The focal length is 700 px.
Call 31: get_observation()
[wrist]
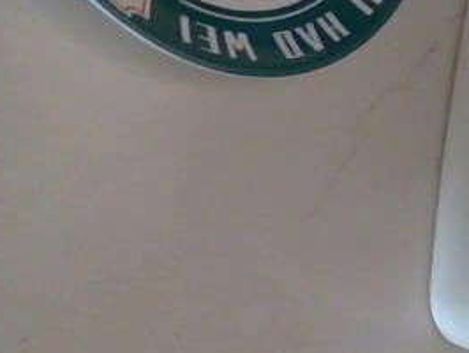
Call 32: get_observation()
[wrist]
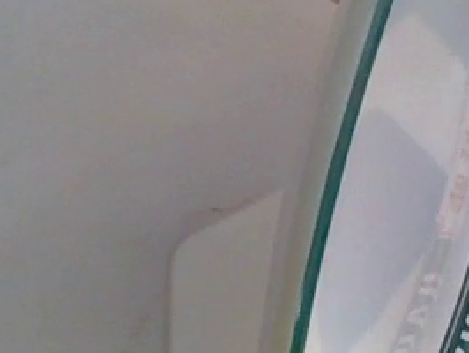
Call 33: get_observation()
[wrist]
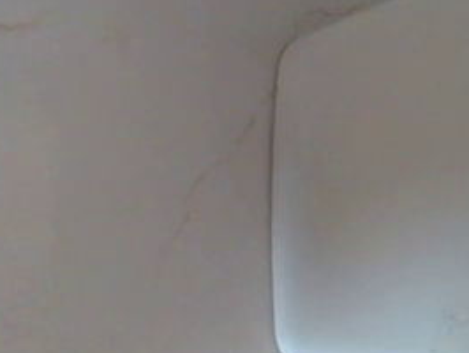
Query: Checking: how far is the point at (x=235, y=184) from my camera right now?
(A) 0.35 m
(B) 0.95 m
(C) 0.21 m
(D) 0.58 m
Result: A
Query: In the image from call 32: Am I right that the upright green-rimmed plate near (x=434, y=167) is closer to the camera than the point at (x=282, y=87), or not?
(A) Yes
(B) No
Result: A
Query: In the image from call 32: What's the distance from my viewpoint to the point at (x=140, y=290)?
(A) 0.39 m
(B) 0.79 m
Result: A
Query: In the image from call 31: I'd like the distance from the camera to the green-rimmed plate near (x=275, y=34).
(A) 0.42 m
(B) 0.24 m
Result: B
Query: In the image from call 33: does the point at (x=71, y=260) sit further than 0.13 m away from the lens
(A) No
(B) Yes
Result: B
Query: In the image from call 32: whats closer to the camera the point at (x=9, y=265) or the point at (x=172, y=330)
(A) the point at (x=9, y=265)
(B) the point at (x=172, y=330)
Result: A
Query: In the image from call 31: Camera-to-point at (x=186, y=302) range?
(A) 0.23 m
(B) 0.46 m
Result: A
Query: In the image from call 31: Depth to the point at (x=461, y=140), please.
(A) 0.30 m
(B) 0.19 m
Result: A
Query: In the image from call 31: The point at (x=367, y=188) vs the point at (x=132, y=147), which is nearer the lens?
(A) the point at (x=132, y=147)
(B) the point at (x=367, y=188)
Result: A
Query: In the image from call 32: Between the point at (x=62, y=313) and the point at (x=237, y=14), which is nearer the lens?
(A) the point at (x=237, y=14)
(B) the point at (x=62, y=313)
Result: B
